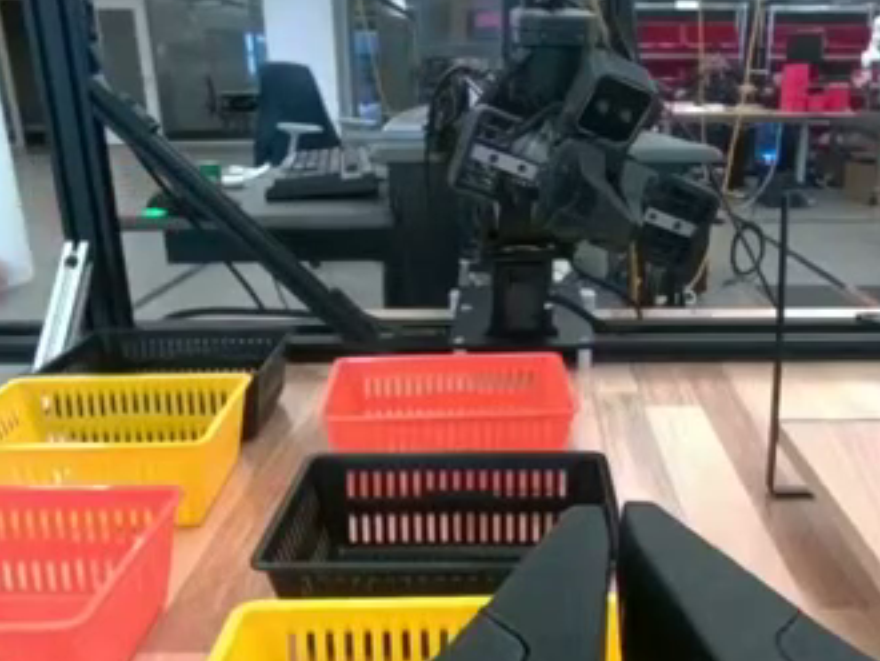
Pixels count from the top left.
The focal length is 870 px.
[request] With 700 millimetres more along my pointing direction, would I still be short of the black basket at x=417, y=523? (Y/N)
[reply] N
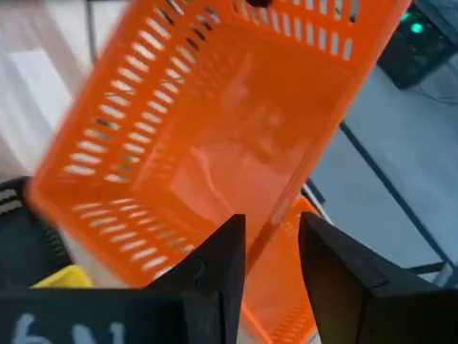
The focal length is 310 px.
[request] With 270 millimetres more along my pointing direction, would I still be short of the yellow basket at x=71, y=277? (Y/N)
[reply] N
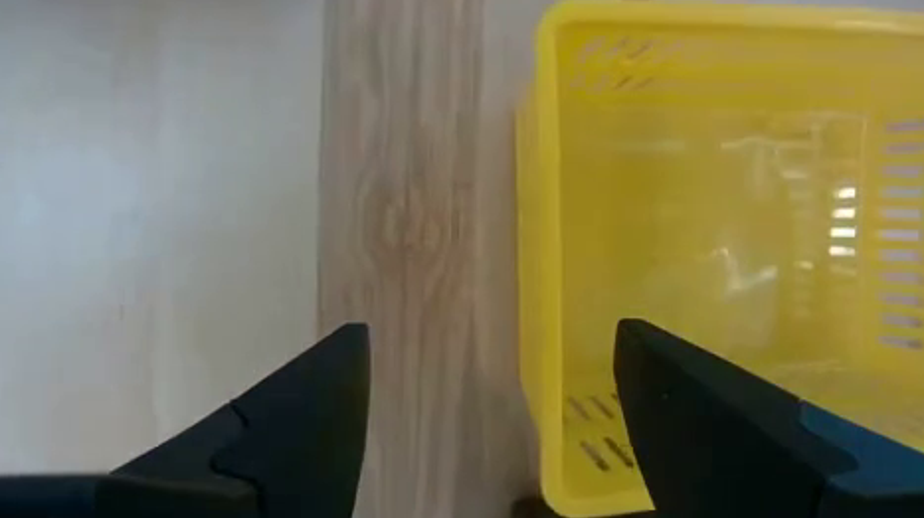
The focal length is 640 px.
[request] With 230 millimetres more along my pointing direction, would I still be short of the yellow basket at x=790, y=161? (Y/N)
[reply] N
